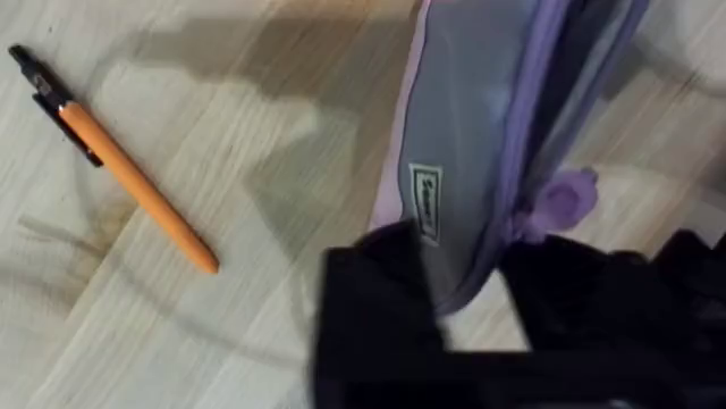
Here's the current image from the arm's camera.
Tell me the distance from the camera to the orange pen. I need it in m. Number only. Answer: 0.207
